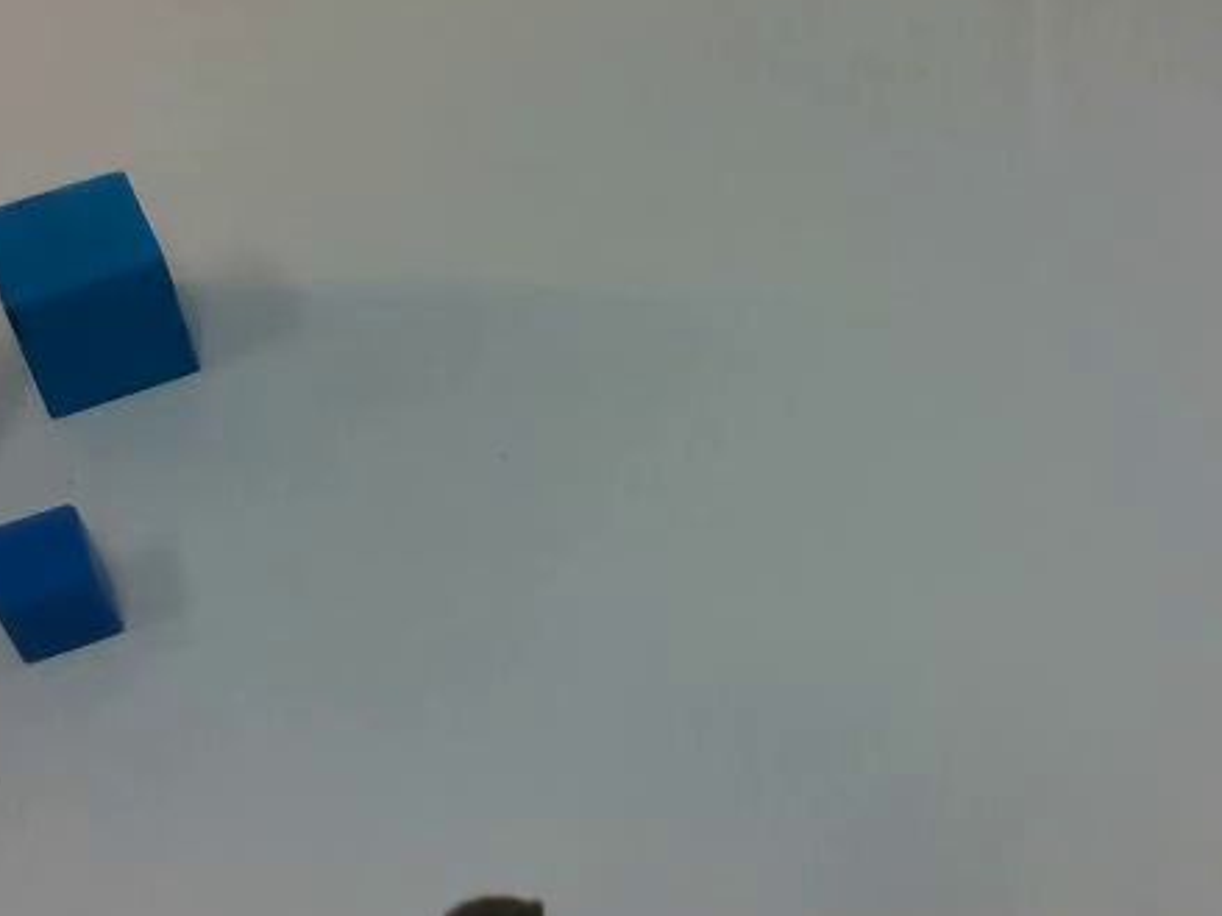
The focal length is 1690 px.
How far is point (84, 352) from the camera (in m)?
0.530
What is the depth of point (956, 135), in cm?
62.1
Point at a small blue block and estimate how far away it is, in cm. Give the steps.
Location: (51, 597)
Edge pixels: (26, 519), (69, 648)
Size in the image = sqrt((69 - 26)^2 + (648 - 519)^2) = 136 px
True size: about 3.8 cm
Depth = focal length * true size / size in the image = 1690 * 3.8 / 136 = 47.2 cm
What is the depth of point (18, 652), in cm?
48.5
